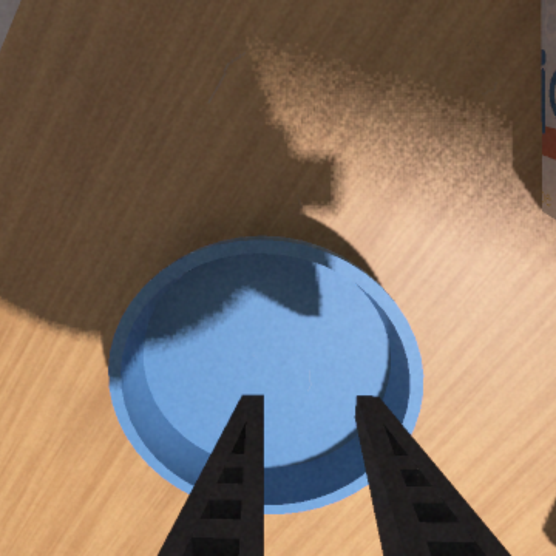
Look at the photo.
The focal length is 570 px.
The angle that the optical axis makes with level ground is 69 degrees.
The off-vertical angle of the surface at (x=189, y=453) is 17 degrees.
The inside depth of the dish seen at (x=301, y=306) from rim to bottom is 0.5 inches.
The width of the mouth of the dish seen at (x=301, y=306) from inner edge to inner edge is 2.8 inches.
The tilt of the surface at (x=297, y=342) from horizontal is 0 degrees.
